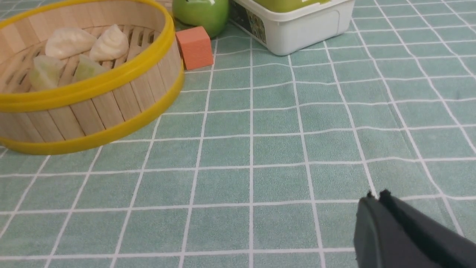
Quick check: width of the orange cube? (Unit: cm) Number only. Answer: 3.6
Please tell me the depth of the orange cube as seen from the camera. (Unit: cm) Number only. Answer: 39.9
